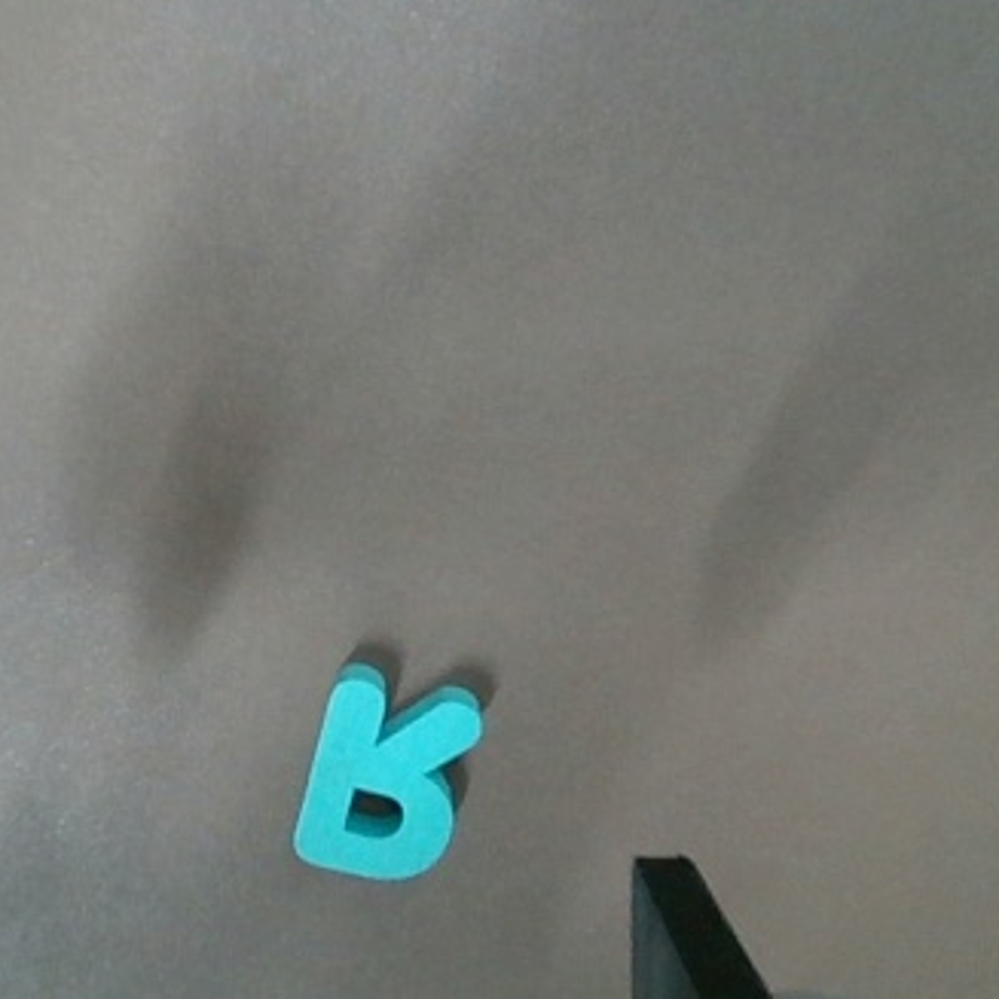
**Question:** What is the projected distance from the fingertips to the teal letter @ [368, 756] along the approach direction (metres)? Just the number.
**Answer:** 0.033

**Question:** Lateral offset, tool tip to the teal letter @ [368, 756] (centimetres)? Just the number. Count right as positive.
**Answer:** 1.2

